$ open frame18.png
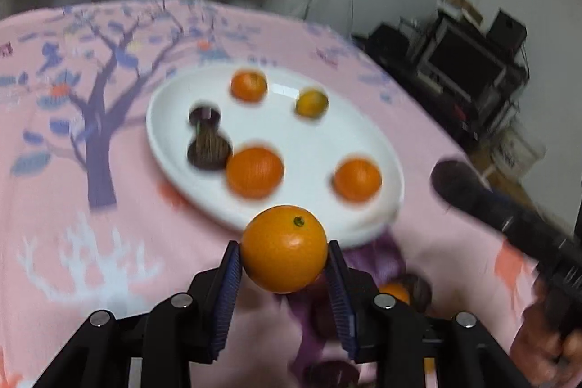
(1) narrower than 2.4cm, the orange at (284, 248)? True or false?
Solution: False
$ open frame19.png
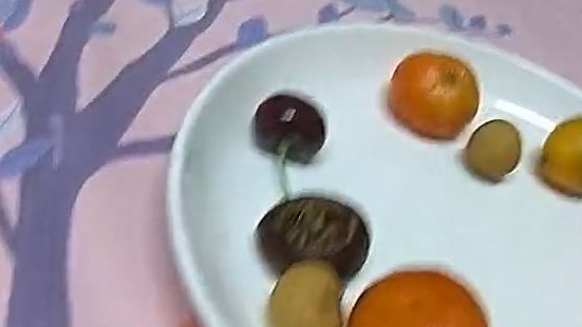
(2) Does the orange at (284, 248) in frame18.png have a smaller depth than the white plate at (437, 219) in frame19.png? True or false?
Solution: True
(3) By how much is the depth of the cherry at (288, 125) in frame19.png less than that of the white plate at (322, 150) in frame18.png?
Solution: 4.6cm
